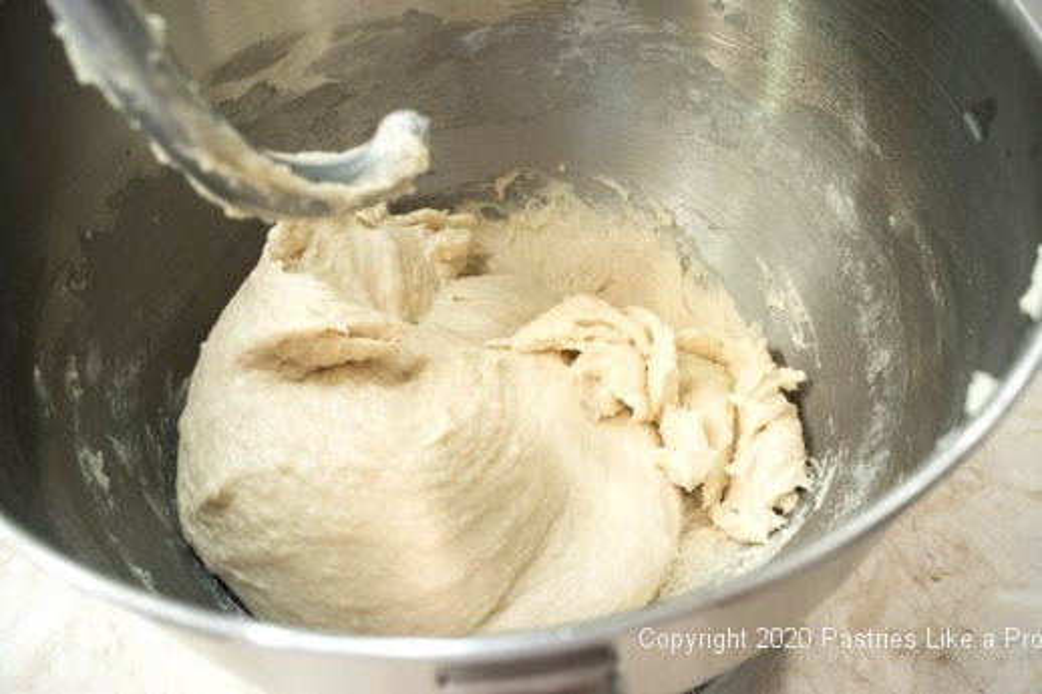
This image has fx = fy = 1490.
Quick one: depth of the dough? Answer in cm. 35.5 cm or so.
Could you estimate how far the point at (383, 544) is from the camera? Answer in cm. Maybe 33.5 cm.
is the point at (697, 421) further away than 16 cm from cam Yes.
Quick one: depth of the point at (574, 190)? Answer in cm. It's roughly 41.5 cm from the lens.
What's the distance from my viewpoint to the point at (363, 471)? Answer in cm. I'd estimate 33.8 cm.
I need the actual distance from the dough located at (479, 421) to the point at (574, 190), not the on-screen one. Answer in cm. Approximately 9.0 cm.
